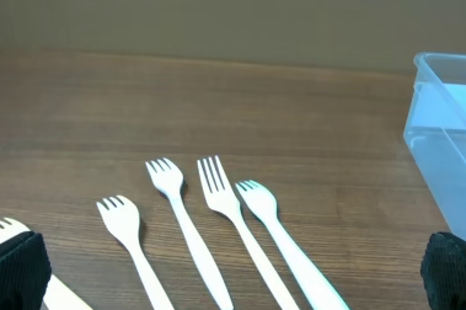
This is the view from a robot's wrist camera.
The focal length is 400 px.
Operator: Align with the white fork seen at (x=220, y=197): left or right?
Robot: left
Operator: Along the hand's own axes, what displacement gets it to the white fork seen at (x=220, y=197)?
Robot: 1.6 cm left, 15.2 cm down, 21.3 cm forward
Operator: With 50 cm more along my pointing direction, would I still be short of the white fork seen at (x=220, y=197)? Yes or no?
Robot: no
